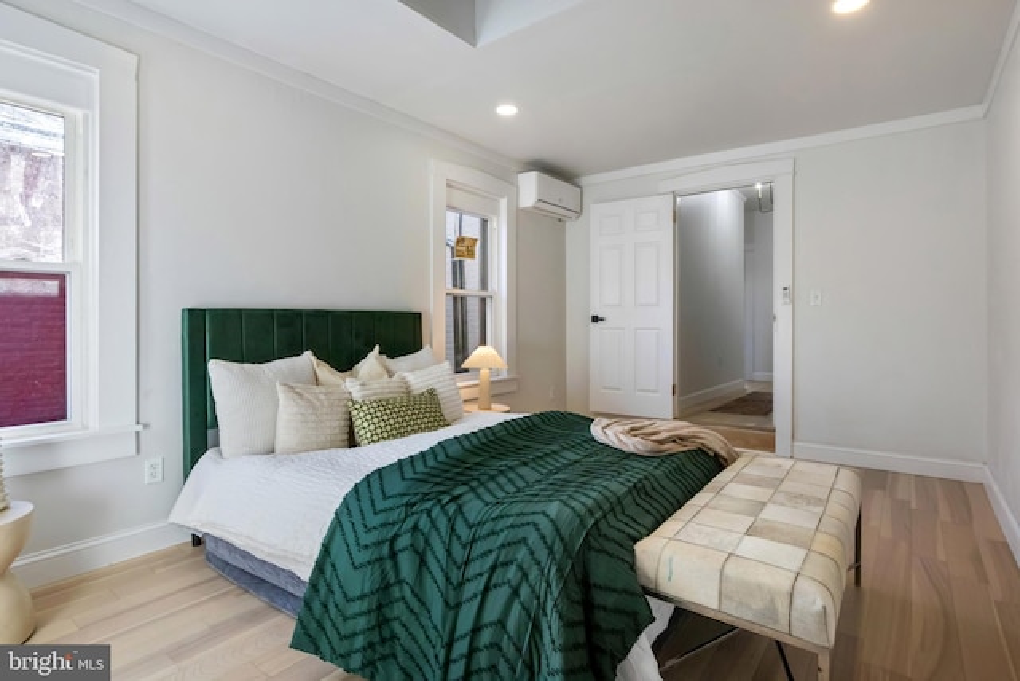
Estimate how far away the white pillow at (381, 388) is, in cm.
256.4
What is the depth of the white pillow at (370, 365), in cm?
286.4
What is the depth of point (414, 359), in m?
3.129
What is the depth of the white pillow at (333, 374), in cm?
266.4
